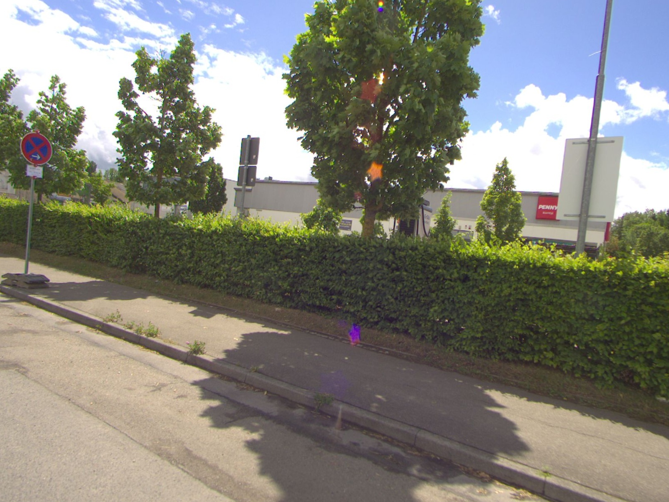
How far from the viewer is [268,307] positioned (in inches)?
323

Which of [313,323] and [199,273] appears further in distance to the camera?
[199,273]

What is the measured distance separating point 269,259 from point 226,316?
1.36 metres

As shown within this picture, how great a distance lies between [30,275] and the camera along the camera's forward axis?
393 inches

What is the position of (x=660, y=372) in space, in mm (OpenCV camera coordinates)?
(3892, 1391, 4762)

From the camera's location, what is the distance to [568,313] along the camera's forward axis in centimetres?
527

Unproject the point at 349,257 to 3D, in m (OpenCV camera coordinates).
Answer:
(0.27, 0.12, 7.21)

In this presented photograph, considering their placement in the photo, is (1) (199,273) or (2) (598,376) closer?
(2) (598,376)

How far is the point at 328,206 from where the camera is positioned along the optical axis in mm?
8075

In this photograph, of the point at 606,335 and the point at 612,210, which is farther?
the point at 612,210

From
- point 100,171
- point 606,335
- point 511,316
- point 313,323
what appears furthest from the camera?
point 100,171

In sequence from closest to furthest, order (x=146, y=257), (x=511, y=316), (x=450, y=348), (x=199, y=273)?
1. (x=511, y=316)
2. (x=450, y=348)
3. (x=199, y=273)
4. (x=146, y=257)

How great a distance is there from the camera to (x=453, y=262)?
6.18 meters

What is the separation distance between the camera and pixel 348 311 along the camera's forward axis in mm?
7376

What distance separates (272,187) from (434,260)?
167 ft

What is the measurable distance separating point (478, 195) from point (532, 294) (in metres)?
37.4

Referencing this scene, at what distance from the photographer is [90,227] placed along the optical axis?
12147 mm

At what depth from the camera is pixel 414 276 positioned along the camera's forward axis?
6.53 meters

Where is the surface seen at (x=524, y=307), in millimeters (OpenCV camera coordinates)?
(2652, 752, 5634)

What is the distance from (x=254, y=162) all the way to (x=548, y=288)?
6539 millimetres

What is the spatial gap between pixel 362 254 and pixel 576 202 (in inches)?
133

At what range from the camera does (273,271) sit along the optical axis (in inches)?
316

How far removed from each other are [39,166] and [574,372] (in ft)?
32.9
